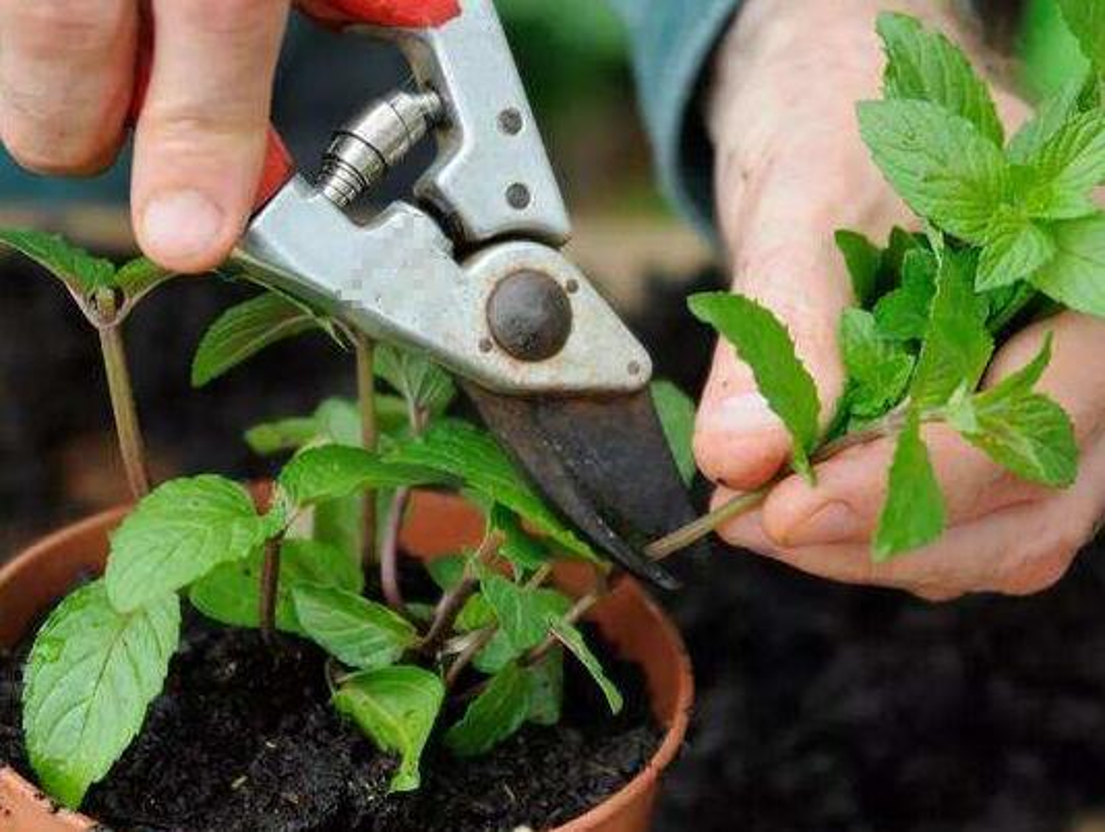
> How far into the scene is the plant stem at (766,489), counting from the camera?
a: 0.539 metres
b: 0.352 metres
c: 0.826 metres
a
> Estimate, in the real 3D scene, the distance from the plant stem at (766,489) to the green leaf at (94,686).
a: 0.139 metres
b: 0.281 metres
a
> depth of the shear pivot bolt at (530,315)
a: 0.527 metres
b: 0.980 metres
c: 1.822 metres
a
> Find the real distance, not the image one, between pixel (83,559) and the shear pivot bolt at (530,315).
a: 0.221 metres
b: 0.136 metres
b
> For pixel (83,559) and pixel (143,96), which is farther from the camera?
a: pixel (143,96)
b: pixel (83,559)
b
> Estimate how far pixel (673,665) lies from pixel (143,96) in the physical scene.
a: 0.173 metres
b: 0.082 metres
a
